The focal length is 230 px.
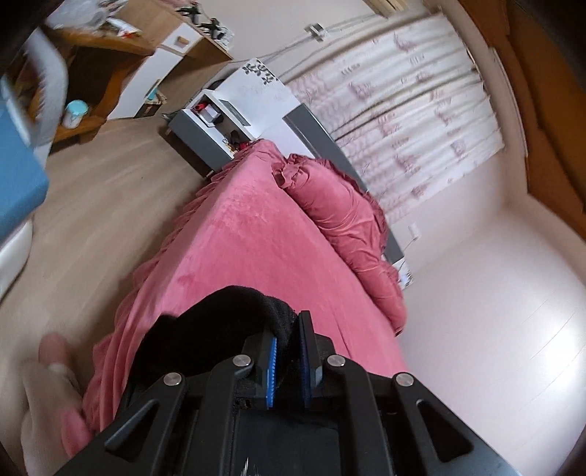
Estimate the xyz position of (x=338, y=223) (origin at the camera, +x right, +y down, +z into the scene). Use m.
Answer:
(0.281, -0.169, 1.232)

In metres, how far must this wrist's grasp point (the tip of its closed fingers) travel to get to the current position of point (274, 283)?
0.421

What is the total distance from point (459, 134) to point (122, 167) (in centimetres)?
266.7

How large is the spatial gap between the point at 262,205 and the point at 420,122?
1751 mm

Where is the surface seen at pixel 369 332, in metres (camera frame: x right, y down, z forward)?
(0.402, 0.390, 1.013)

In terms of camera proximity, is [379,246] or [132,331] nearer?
[132,331]

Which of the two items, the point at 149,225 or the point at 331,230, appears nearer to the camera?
the point at 149,225

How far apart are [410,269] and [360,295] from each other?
5.648 ft

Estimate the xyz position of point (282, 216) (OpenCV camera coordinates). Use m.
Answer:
(-0.022, -0.143, 0.861)

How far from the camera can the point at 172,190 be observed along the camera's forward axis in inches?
43.00

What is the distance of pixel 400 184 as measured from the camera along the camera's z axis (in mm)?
1874

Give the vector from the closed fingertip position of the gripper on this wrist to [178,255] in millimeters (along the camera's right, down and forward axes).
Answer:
(-206, -31, 258)

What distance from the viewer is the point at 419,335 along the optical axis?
2.049 m

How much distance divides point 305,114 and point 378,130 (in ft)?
2.083

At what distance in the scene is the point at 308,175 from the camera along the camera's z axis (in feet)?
3.653

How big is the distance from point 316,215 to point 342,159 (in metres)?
0.835

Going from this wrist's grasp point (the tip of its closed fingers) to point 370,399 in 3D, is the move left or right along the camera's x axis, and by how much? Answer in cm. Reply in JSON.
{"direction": "right", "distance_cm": 2.4}

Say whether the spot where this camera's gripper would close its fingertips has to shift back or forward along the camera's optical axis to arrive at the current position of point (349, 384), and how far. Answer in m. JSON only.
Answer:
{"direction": "back", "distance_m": 0.070}

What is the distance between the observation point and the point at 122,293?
0.590 metres

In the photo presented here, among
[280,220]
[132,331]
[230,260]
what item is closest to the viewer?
[132,331]

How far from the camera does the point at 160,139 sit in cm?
123.3

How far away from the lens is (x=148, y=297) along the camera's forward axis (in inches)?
12.33

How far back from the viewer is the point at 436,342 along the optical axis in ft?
6.047

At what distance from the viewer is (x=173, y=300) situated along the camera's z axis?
30.8 centimetres

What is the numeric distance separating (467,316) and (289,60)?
296.1cm

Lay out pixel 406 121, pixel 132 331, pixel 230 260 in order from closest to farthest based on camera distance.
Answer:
1. pixel 132 331
2. pixel 230 260
3. pixel 406 121

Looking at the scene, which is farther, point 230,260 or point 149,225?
point 149,225
